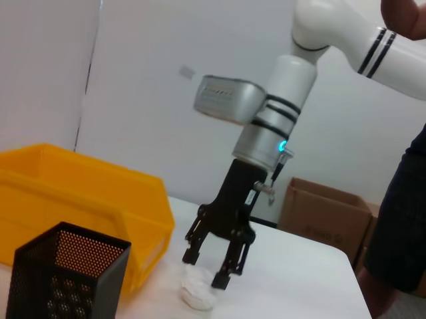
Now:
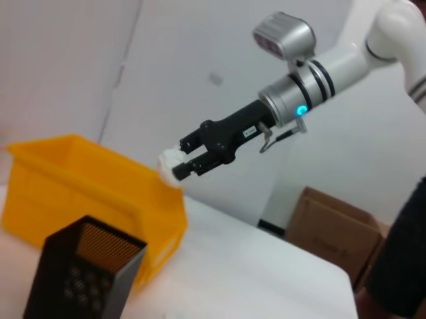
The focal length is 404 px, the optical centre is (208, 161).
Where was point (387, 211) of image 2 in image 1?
[374, 191]
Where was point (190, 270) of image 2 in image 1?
[183, 269]
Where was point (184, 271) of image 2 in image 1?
[177, 271]
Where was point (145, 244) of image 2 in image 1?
[128, 244]
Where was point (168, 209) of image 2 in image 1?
[152, 208]
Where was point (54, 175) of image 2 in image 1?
[22, 184]
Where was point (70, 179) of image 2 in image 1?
[40, 186]
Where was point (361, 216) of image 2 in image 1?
[349, 200]
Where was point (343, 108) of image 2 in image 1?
[319, 95]
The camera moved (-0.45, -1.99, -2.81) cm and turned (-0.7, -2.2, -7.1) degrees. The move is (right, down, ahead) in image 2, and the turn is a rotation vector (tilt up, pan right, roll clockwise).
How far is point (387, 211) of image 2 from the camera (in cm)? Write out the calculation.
In image 1: (374, 191)
Lens distortion: small
Without the rotation = (374, 191) rotated by (0.7, 2.2, 7.1) degrees = (387, 208)
Parallax in y = 208 − 211 = -3 px, too small to triangulate
Estimated depth ≈ 297.8 cm
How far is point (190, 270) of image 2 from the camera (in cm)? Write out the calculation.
In image 1: (183, 269)
Lens distortion: small
Without the rotation = (183, 269) rotated by (0.7, 2.2, 7.1) degrees = (186, 261)
Parallax in y = 261 − 270 = -9 px, too small to triangulate
Estimated depth ≈ 60.5 cm
